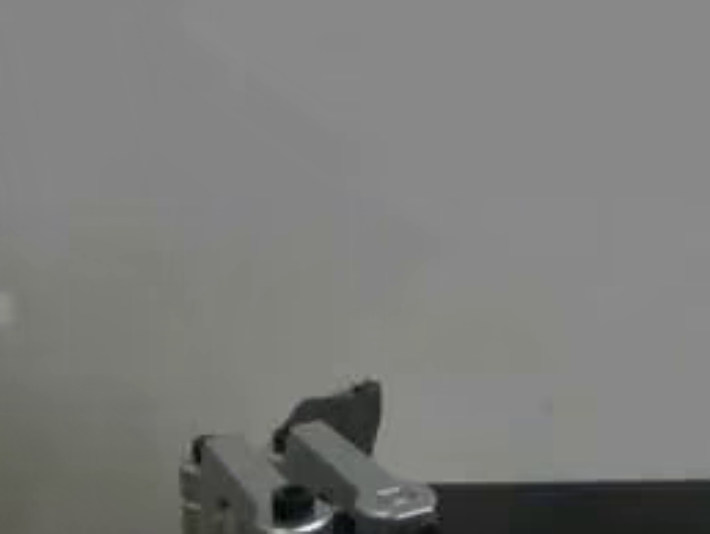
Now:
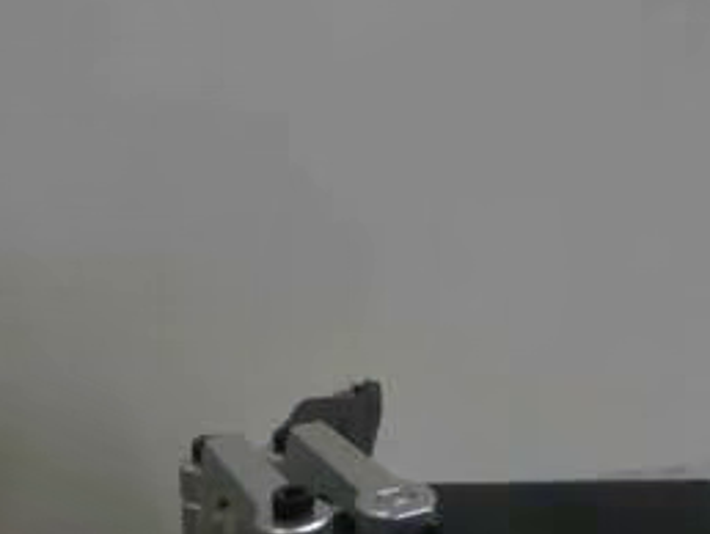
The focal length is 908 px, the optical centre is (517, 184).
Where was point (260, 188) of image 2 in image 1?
[287, 191]
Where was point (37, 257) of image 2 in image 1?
[66, 255]
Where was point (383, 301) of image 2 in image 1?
[409, 307]
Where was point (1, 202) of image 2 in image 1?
[32, 199]
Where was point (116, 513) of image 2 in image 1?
[139, 511]
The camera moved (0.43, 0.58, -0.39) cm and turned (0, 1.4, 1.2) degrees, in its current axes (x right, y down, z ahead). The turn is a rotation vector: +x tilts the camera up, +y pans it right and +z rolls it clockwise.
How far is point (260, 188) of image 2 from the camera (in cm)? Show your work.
Same point in image 1: (287, 191)
Lens distortion: small
With the camera's turn undone = (287, 191) rotated by (0, -1.4, -1.2) degrees = (263, 196)
Shift in y = 196 − 188 = 8 px, too small to triangulate
Depth ≈ 65.9 cm
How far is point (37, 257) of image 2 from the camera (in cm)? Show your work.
Same point in image 1: (66, 255)
Lens distortion: small
With the camera's turn undone = (66, 255) rotated by (0, -1.4, -1.2) degrees = (40, 266)
Shift in y = 266 − 257 = 9 px, too small to triangulate
Depth ≈ 67.1 cm
